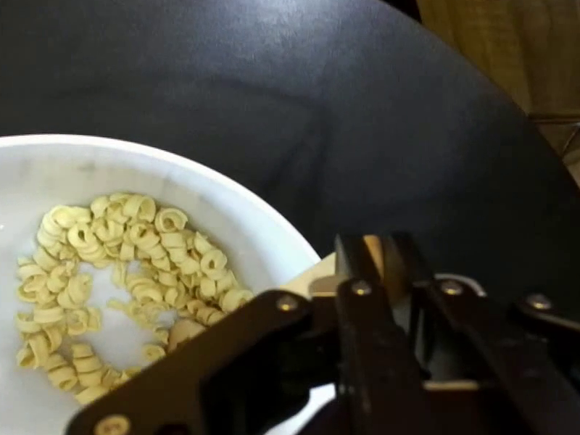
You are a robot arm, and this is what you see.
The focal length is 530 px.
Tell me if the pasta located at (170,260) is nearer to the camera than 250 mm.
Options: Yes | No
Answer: No
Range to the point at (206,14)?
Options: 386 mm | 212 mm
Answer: 386 mm
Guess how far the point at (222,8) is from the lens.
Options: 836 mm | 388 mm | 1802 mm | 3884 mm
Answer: 388 mm
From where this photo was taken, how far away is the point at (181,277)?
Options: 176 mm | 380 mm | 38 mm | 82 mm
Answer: 380 mm
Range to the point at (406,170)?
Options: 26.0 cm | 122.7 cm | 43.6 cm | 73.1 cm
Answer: 43.6 cm
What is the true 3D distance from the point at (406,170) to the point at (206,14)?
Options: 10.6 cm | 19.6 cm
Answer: 19.6 cm
